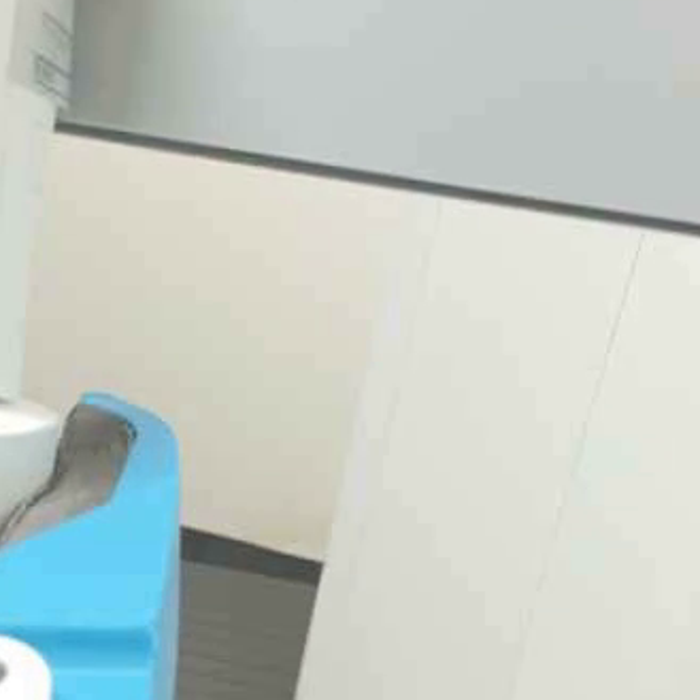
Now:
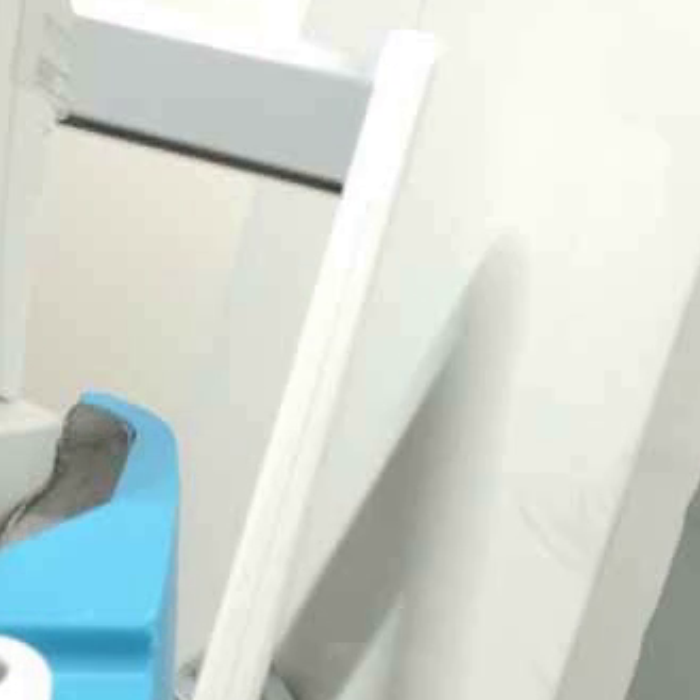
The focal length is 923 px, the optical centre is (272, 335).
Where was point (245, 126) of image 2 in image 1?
[557, 122]
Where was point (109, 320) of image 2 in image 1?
[213, 250]
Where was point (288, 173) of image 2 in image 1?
[666, 220]
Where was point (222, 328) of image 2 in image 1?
[392, 326]
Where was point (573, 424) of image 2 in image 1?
out of view
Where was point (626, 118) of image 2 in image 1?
out of view
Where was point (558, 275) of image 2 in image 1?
out of view
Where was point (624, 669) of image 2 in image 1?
out of view
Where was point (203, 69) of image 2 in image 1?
out of view
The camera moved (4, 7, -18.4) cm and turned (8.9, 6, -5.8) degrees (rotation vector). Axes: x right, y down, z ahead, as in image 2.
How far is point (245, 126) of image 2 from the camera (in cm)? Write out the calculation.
Match in image 1: (557, 122)
Lens distortion: small
With the camera's turn undone = (557, 122) rotated by (-8.9, -6, 5.8) degrees = (461, 296)
Shift in x = 461 - 245 = 216 px
Pixels from centre = 461 - 272 = 189 px
Depth = (focal length · move right - pixels from centre · move ahead) / shift = (923 · 4 - 189 · (-18.4)) / 216 = (3692 - (-3477.6)) / 216 = 7169.6 / 216 = 33.2 cm
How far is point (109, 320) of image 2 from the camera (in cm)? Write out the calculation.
Match in image 1: (213, 250)
Lens distortion: small
With the camera's turn undone = (213, 250) rotated by (-8.9, -6, 5.8) degrees = (117, 383)
Shift in y = 383 - 320 = 63 px
Pixels from centre = 383 - 335 = 48 px
Depth = (focal length · move down - pixels from centre · move ahead) / shift = (923 · 7 - 48 · (-18.4)) / 63 = (6461 - (-883.2)) / 63 = 7344.2 / 63 = 116.6 cm
